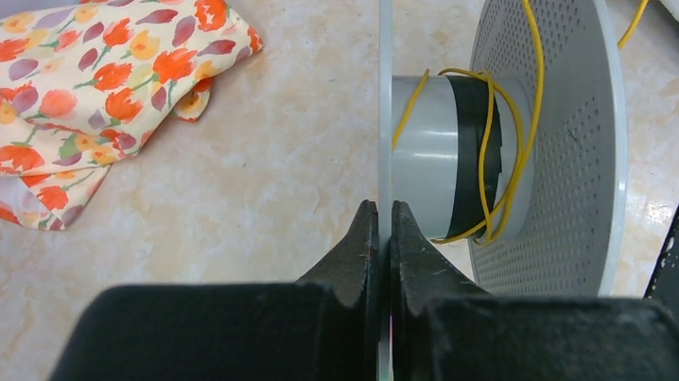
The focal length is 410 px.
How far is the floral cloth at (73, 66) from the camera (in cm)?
40.5
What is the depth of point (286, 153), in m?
0.43
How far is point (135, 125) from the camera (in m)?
0.40
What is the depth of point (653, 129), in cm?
39.6
